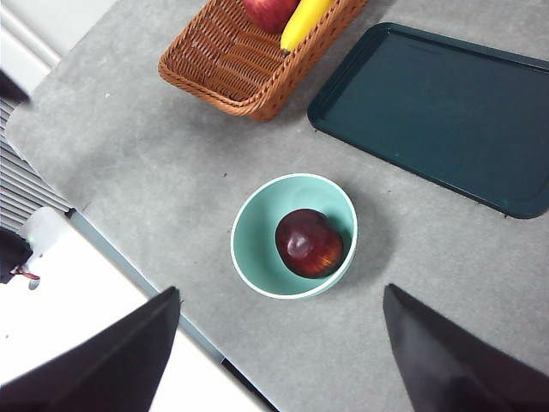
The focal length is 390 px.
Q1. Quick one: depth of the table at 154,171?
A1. 20.3 in.

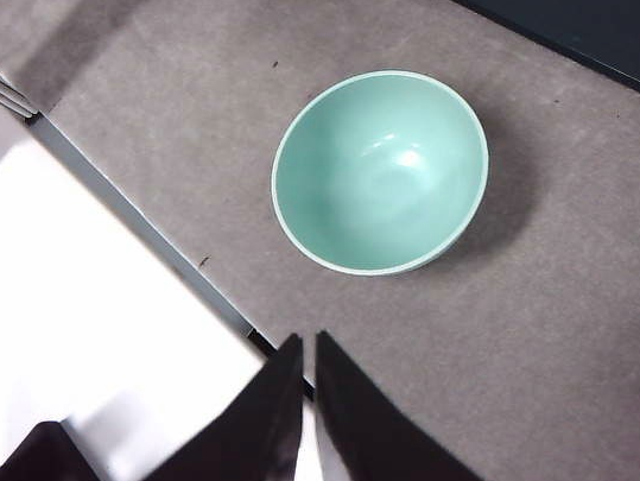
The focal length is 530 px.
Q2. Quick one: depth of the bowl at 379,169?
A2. 13.6 in.

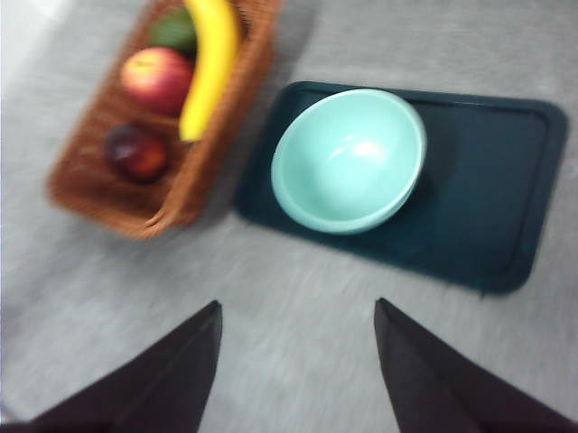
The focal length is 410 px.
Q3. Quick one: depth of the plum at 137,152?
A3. 16.3 in.

